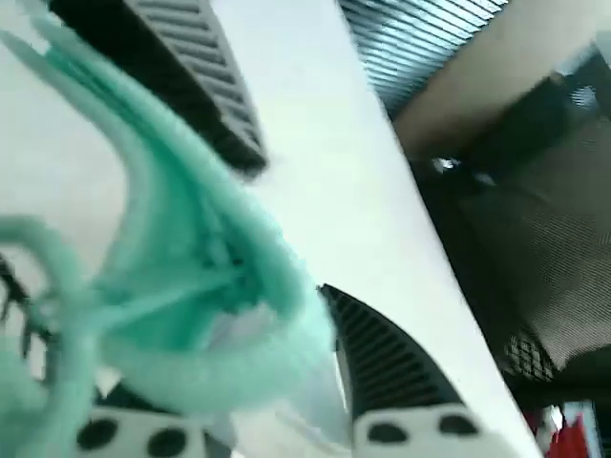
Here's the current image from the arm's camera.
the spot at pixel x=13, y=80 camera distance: 30.0 centimetres
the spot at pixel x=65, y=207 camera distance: 28.5 centimetres
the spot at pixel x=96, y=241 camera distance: 28.8 centimetres
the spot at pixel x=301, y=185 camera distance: 42.8 centimetres
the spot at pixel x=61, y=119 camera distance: 30.9 centimetres
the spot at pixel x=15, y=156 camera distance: 28.1 centimetres
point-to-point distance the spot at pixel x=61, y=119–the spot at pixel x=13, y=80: 4.0 centimetres
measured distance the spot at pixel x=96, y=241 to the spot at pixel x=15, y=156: 7.5 centimetres
